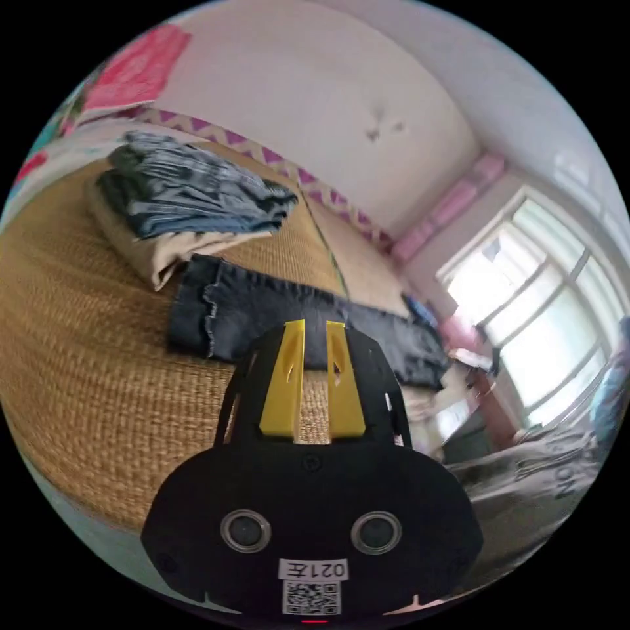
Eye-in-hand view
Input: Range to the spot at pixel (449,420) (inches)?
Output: 23.7 in from the camera.
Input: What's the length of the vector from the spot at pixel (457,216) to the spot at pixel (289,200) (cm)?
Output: It comes to 274.3 cm.
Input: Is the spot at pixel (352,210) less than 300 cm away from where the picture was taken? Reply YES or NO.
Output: YES
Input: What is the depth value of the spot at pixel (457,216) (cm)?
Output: Looks like 188.9 cm.
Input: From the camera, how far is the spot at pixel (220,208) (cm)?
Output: The camera is 30.8 cm from the spot at pixel (220,208).
